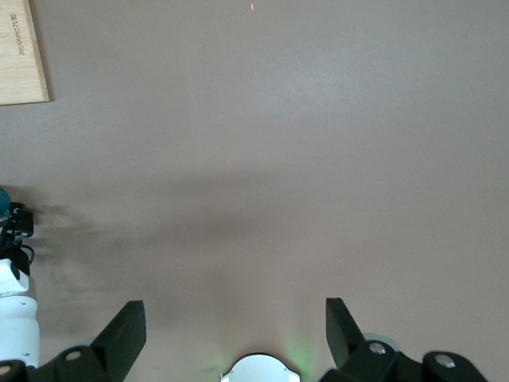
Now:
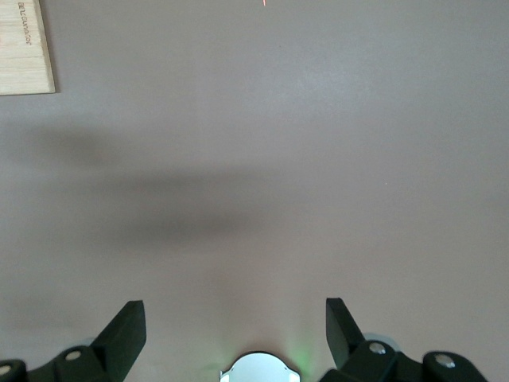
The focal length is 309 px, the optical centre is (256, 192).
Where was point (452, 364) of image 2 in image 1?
on the gripper
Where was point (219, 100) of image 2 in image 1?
[211, 104]
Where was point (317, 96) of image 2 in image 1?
[308, 97]
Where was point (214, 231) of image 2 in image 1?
[209, 234]
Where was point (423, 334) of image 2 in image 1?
[422, 332]
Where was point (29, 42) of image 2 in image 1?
[22, 53]
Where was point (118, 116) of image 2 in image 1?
[112, 123]
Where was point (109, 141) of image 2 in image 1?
[103, 147]
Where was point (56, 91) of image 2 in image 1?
[50, 100]
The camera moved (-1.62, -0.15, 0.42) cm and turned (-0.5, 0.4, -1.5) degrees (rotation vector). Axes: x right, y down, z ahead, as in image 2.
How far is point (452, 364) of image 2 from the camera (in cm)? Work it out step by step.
Match in image 1: it moves with the camera, so can't triangulate
Depth by eye ≈ 9.2 cm
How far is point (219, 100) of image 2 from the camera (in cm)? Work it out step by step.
Match in image 1: (211, 104)
Lens distortion: small
Corrected for the turn = (211, 104) rotated by (0.5, -0.4, 1.5) degrees = (211, 100)
Parallax in x = 211 − 219 = -8 px, too small to triangulate
Depth by eye ≈ 59.4 cm
